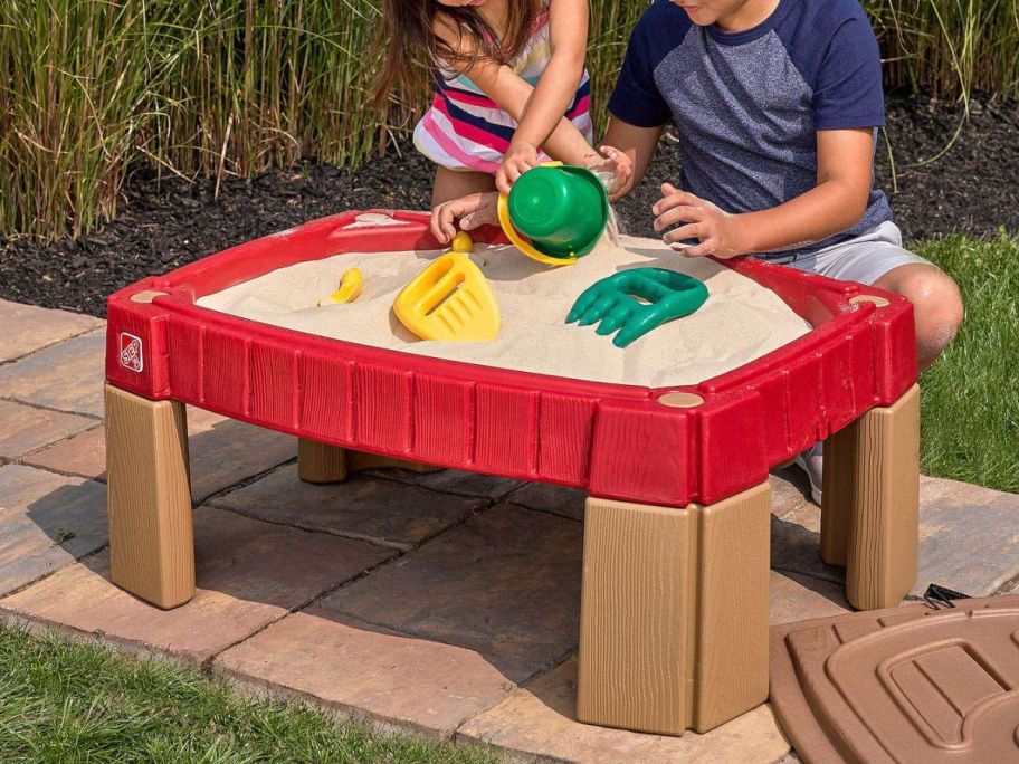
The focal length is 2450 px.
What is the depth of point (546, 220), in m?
3.850
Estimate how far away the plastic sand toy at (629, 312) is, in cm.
369.1
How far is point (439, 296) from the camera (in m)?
3.723
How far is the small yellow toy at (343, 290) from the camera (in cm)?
402.8
